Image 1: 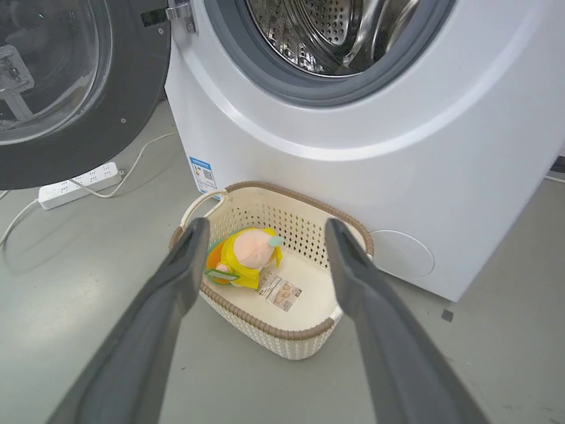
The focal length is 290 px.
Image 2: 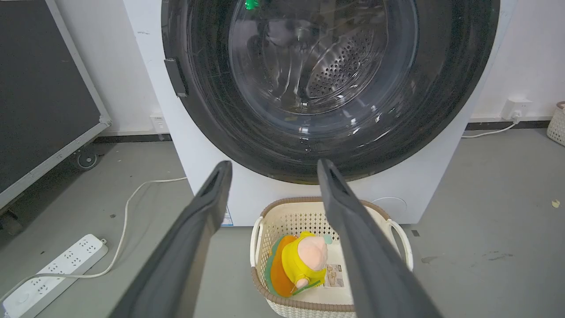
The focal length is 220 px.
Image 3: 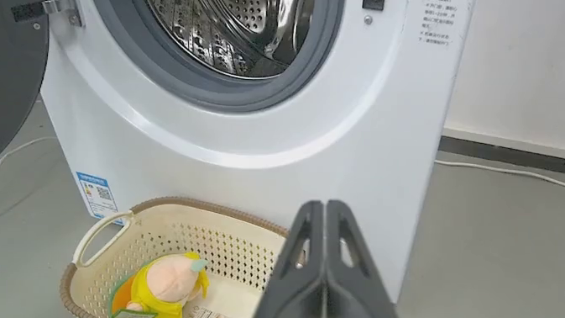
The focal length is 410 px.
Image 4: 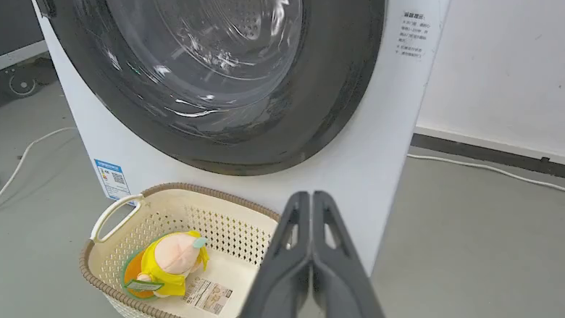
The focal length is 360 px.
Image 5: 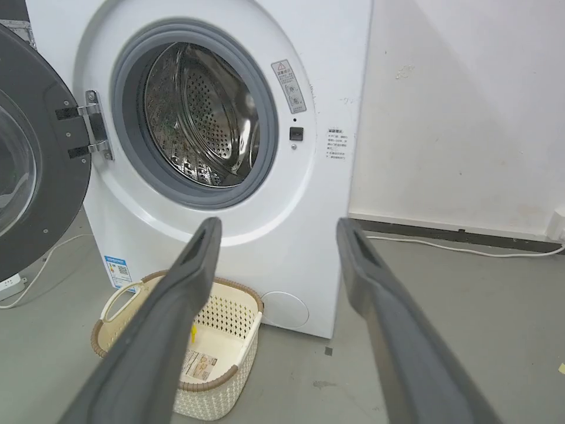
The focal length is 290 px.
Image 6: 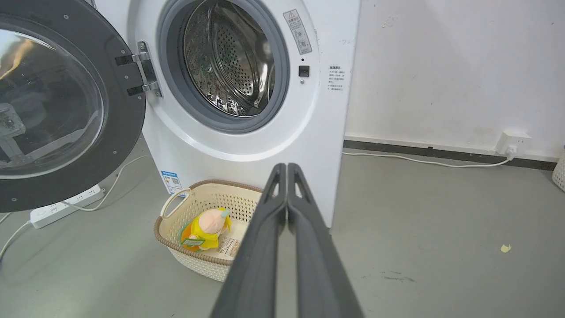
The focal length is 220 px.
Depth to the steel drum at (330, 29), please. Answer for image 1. About 70.1 cm from the camera.
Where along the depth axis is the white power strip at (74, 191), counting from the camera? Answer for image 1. Close to 81.8 cm.
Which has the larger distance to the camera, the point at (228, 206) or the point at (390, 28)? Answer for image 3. The point at (228, 206), I'd say.
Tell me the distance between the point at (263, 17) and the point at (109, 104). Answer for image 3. Approximately 39.2 cm.
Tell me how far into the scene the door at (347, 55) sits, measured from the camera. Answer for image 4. About 39.6 cm.
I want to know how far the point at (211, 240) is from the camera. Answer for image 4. It's about 71.3 cm away.
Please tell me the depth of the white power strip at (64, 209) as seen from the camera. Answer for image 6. Roughly 79.2 cm from the viewpoint.
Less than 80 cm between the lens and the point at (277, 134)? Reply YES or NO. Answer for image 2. YES
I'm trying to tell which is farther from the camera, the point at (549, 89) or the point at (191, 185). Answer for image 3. The farther one is the point at (549, 89).
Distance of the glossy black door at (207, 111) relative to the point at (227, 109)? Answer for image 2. ~3.5 cm
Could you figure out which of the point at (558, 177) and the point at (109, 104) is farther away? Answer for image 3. I think the point at (558, 177).
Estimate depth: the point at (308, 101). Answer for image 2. 43.4 cm.
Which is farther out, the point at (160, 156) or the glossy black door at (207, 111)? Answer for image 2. The point at (160, 156) lies farther out.
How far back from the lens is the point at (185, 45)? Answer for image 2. Somewhere near 32.9 cm.
